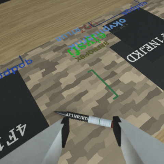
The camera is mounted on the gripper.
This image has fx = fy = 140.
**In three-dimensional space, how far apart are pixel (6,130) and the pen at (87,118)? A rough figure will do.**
134 mm.

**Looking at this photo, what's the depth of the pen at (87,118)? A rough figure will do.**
222 mm.

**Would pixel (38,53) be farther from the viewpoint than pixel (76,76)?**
Yes.

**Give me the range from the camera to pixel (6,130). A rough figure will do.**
240 mm.

